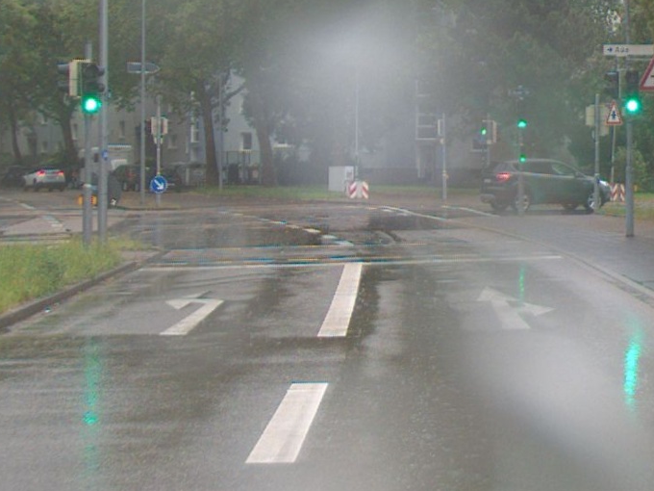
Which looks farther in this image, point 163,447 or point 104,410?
point 104,410

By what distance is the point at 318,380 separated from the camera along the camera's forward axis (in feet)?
37.0

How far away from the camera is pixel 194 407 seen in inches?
397

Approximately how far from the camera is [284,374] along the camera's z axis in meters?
11.3

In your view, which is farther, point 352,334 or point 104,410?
point 352,334

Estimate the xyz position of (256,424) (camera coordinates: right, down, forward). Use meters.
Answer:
(-0.41, 1.02, 9.53)

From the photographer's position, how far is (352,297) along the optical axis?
60.3 ft

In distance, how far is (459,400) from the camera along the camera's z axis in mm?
10175

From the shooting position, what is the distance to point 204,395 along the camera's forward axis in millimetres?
10792

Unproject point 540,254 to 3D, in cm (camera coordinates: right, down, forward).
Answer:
(361, 16, 2616)

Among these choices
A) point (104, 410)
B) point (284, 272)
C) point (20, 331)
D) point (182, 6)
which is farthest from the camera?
point (182, 6)

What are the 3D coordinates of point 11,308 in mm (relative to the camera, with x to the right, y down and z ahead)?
(-3188, 604, 16597)

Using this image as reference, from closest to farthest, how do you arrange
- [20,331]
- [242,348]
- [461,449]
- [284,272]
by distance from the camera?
1. [461,449]
2. [242,348]
3. [20,331]
4. [284,272]

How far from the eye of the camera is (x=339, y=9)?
2648 inches

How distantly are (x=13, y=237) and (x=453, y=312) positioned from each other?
6885mm

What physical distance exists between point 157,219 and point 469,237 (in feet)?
93.9

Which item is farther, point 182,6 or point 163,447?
point 182,6

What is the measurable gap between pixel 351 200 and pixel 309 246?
3721cm

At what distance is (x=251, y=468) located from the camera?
8.11 metres

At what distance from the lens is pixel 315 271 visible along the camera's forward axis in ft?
75.4

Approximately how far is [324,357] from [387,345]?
996 mm

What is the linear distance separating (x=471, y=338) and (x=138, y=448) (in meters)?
5.52

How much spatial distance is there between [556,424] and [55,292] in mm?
10458
